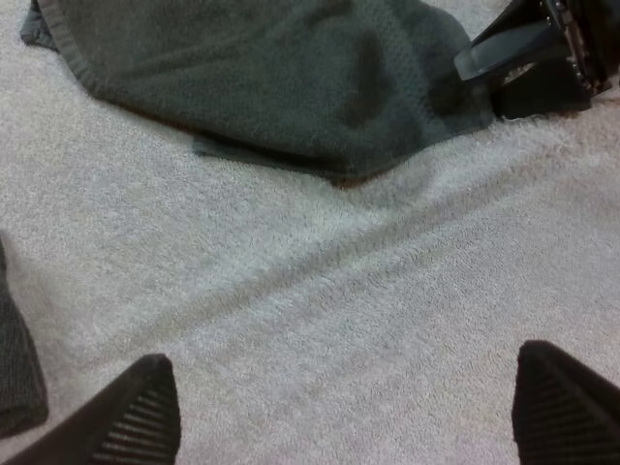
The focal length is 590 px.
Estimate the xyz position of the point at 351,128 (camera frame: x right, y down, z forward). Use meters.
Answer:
(0.020, -0.082, 0.421)

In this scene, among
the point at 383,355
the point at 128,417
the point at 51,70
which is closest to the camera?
the point at 128,417

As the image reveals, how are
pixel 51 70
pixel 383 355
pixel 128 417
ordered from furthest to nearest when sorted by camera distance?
pixel 51 70 > pixel 383 355 > pixel 128 417

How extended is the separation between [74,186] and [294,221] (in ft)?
0.476

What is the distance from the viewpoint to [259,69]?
420 mm

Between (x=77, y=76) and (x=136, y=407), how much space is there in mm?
388

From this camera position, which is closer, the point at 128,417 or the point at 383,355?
the point at 128,417

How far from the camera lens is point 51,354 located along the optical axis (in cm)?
34.5

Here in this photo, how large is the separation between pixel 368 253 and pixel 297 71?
0.143 metres

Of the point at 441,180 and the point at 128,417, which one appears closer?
the point at 128,417

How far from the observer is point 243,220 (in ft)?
1.298

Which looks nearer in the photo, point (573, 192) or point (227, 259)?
point (227, 259)

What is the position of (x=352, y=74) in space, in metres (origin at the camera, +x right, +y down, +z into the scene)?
(0.022, -0.125, 0.437)

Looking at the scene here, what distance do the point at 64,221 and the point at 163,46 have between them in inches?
5.54

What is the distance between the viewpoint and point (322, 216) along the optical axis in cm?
40.6

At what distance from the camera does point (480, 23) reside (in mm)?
501

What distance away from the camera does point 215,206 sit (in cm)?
39.7

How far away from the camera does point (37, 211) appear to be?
1.240 ft

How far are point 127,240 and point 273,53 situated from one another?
0.558 ft

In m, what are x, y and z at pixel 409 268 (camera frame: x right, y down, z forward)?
(0.059, 0.017, 0.399)

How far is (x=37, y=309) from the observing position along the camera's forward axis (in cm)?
35.4

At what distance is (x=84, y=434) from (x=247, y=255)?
316mm

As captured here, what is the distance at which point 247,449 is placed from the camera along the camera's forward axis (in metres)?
0.340
